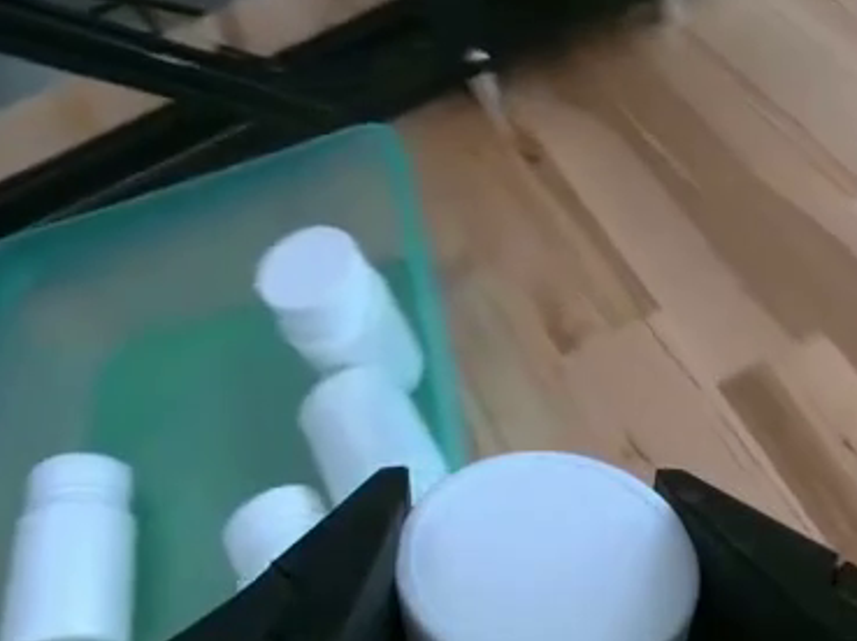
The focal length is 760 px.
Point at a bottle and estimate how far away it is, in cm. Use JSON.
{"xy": [323, 289], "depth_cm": 24.8}
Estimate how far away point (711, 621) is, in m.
0.083
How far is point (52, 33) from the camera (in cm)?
31.7
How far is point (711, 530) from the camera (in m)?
0.084
